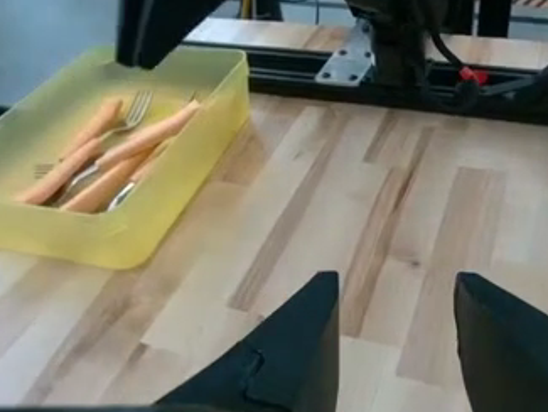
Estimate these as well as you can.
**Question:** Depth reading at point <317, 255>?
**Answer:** 42.4 centimeters.

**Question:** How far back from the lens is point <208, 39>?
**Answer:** 73.5 centimeters.

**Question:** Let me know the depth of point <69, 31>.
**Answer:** 318.2 centimeters.

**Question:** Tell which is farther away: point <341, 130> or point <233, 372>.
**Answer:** Point <341, 130>.

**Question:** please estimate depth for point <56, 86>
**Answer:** 58.8 centimeters.

